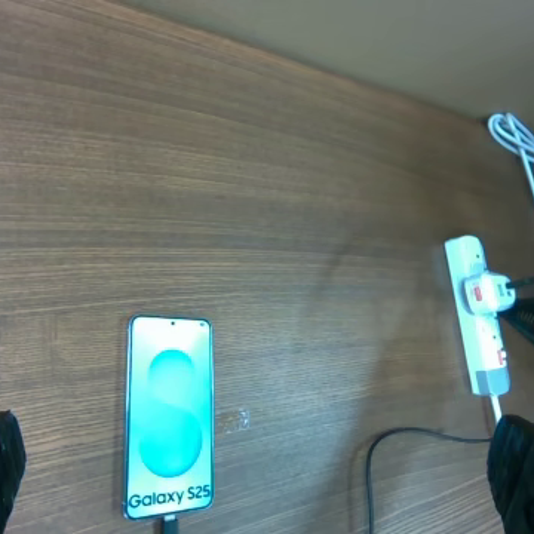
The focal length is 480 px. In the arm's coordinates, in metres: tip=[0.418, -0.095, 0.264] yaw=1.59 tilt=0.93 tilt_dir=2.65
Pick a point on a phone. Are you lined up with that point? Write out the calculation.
Phone: at (168, 417)
Going straight down, the gripper lands at: (28, 426)
Offset right in the image: about 0.095 m
Offset up in the image: about 0.008 m
Image right, in the arm's axes = (cos(yaw), sin(yaw)) = (cos(1.59), sin(1.59)) = (-0.019, 1.000)
Image up, in the arm's axes = (-sin(yaw), cos(yaw)) = (-1.000, -0.019)
Move = offset right * image right + offset up * image up = 0.095 * (-0.019, 1.000) + 0.008 * (-1.000, -0.019) = (-0.010, 0.095) m
Goal = tip + move = (0.418, -0.095) + (-0.010, 0.095) = (0.408, 0.000) m
Length of the move = sqrt((-0.010)^2 + 0.095^2) = 0.096 m
Lined up (within 0.02 m)? 0.096 >= 0.02, so no
